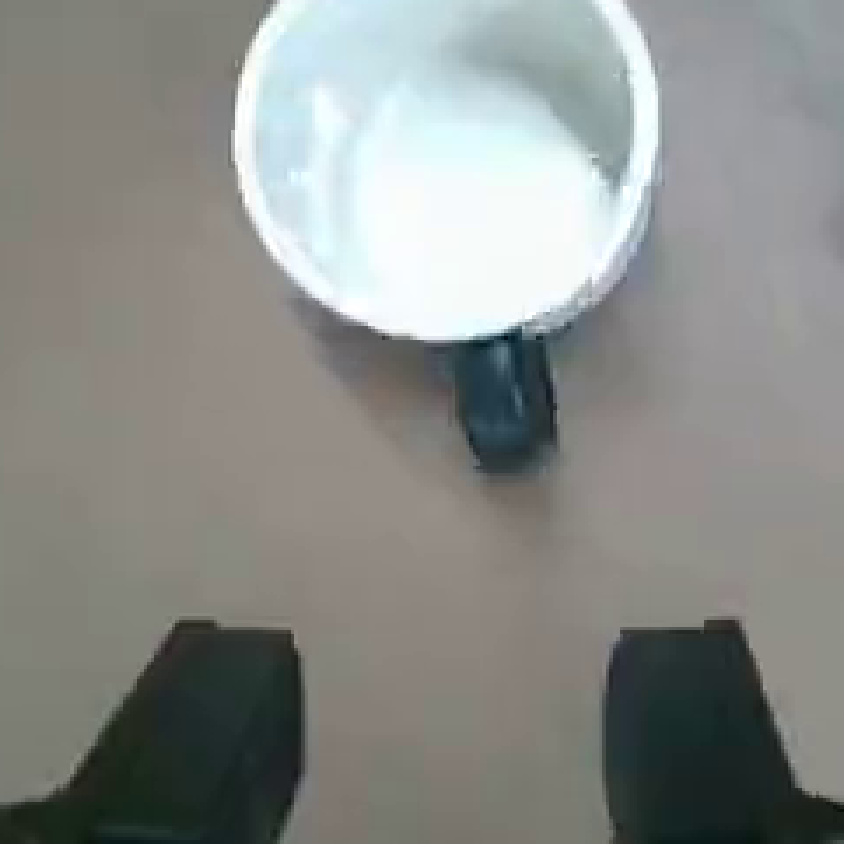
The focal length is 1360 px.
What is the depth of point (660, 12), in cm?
38.4
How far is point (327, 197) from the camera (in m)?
0.35
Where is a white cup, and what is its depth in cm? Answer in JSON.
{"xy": [446, 110], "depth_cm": 37.7}
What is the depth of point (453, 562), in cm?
37.1
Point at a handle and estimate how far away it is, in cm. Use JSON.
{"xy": [509, 414], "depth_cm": 30.5}
